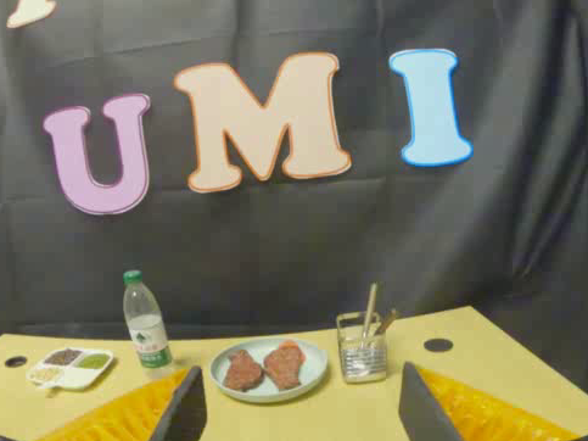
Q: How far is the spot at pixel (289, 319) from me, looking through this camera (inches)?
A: 39 inches
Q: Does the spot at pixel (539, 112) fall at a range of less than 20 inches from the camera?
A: no
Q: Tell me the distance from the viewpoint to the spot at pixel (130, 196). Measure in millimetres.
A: 926 millimetres
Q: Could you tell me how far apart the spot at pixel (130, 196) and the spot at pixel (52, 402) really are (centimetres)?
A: 58 centimetres
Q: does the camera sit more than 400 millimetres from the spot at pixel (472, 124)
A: yes
